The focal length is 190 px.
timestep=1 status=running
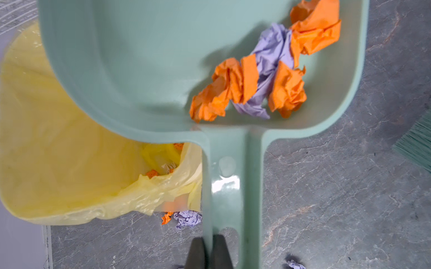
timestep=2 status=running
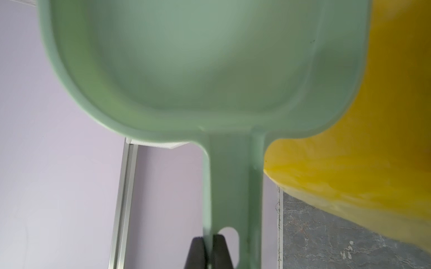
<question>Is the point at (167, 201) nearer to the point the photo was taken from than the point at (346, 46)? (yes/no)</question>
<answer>no</answer>
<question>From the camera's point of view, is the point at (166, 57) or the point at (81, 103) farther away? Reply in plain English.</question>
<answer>Between the point at (81, 103) and the point at (166, 57), the one lying at greater depth is the point at (166, 57).</answer>
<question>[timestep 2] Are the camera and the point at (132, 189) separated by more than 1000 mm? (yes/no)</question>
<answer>no</answer>
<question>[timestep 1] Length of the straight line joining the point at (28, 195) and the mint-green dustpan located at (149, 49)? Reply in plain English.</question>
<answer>In the real scene, the point at (28, 195) and the mint-green dustpan located at (149, 49) are separated by 207 mm, point to point.</answer>
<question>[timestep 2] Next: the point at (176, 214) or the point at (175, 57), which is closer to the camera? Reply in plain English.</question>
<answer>The nearer to the camera, of the point at (176, 214) and the point at (175, 57), is the point at (175, 57).</answer>
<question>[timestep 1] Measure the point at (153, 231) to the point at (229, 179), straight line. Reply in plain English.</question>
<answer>The point at (153, 231) and the point at (229, 179) sit about 381 mm from each other.</answer>
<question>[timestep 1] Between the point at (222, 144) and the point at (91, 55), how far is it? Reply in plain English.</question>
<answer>The point at (222, 144) lies at a distance from the point at (91, 55) of about 74 mm.</answer>
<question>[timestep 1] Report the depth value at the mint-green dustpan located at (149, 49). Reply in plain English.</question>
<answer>The distance from the camera to the mint-green dustpan located at (149, 49) comes out to 100 mm.</answer>
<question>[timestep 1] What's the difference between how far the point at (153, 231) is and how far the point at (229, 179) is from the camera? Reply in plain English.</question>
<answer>Taking the point at (229, 179) as the reference, the point at (153, 231) is farther away by 305 mm.</answer>
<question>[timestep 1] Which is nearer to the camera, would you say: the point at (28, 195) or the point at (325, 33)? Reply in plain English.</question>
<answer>Comparing the point at (28, 195) and the point at (325, 33), the smaller distance from the camera belongs to the point at (325, 33).</answer>
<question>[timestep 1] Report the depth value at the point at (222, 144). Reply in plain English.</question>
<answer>Measured from the camera, the point at (222, 144) is 89 mm away.</answer>
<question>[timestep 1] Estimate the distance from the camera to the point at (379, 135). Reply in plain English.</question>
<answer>Along the camera's viewing axis, the point at (379, 135) is 382 mm out.</answer>
